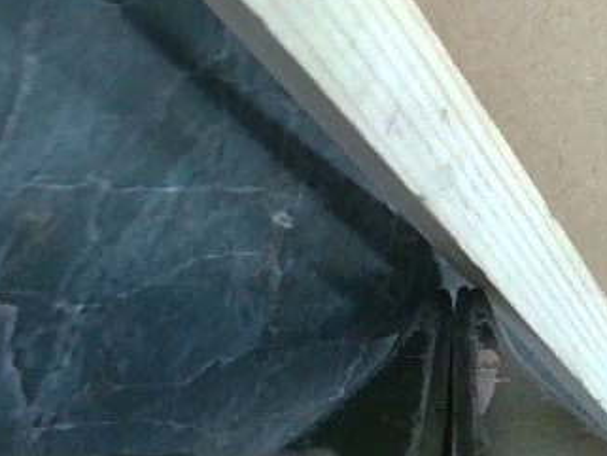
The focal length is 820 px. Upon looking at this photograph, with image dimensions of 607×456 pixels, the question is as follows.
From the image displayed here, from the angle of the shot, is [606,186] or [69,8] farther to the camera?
[606,186]

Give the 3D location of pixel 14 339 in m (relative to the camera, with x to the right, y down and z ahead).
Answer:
(-0.034, 0.013, 0.108)

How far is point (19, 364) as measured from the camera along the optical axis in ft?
0.36

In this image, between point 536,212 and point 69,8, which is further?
point 536,212

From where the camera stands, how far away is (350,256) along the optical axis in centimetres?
13.2

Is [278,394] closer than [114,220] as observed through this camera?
No

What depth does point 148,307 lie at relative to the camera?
0.380ft

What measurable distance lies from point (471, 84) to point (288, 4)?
41 mm

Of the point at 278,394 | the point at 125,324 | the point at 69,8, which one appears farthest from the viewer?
the point at 278,394

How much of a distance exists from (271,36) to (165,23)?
1.4 centimetres

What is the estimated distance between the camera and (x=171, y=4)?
0.10 metres

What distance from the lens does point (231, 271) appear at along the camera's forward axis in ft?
0.40

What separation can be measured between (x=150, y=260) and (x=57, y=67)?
29mm

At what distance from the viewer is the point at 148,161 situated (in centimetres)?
10.5

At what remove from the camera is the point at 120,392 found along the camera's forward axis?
0.12m

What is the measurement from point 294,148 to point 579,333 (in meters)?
0.07

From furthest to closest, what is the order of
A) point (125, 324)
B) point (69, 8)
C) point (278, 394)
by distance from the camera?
point (278, 394), point (125, 324), point (69, 8)

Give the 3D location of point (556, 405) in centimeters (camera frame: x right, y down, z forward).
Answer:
(2.8, 2.0, 8.7)

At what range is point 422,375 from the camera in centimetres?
9.9

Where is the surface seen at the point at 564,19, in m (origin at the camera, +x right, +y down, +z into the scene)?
(0.041, -0.033, 0.123)

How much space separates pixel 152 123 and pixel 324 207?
0.03m

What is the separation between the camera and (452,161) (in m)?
0.11

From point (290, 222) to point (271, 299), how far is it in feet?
0.04
